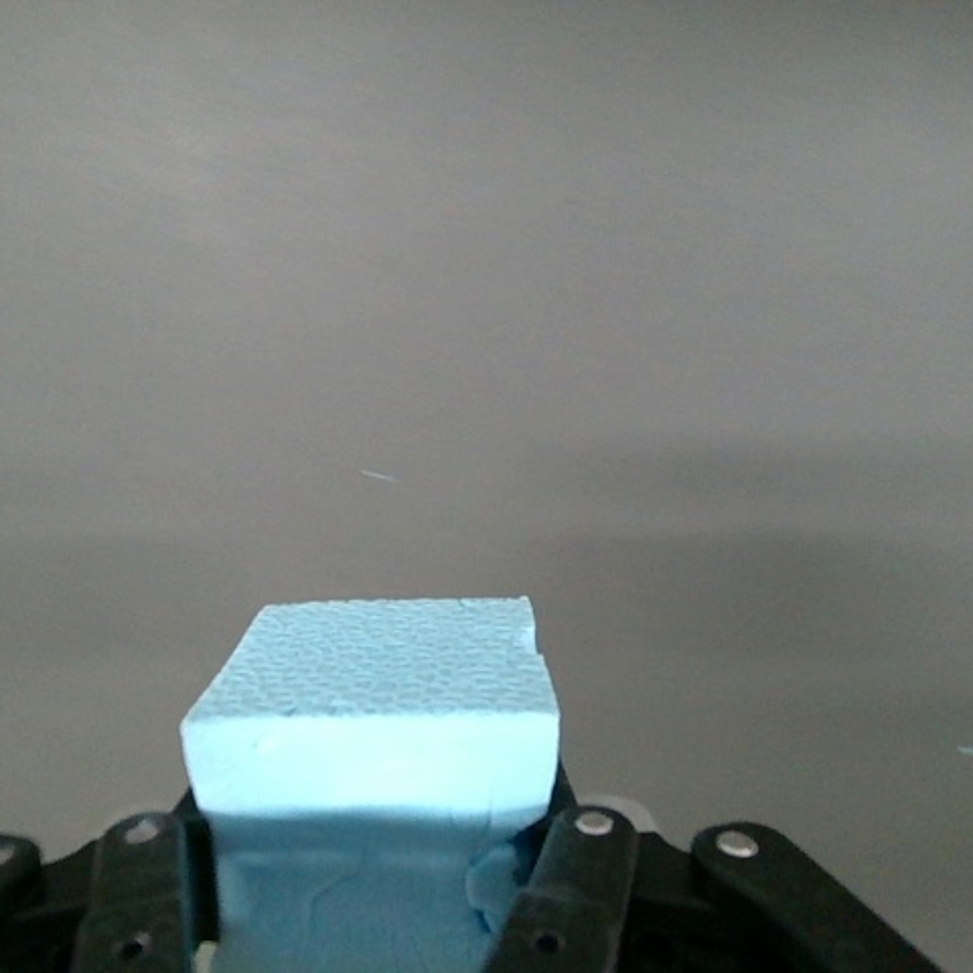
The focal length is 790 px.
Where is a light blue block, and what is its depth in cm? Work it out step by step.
Position in the image: (369, 744)
Edges: (196, 790), (553, 784)
Size in pixels = √((553 − 196)² + (790 − 784)²) = 357 px
True size ≈ 5.2 cm
Distance = focal length × true size / size in pixels = 790 × 5.2 / 357 = 11.5 cm
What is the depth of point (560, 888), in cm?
9.5
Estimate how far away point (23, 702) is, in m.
0.507
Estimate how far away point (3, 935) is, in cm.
10.1
